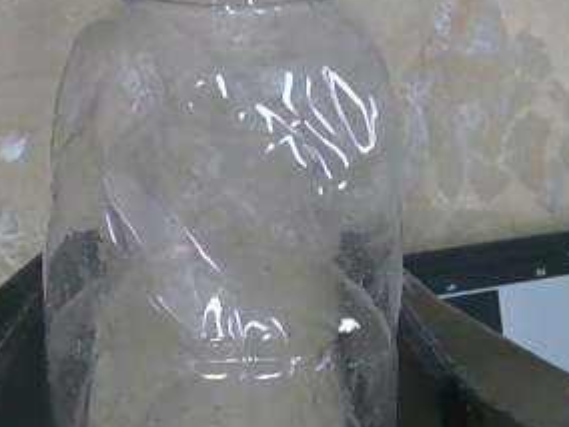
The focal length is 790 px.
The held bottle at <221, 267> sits 0.087 m from the camera.
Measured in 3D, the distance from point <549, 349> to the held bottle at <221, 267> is 0.232 m.
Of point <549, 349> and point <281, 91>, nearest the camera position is point <281, 91>.
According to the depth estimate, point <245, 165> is 0.086 m from the camera.
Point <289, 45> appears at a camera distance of 0.087 m.
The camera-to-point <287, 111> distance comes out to 0.087 m.
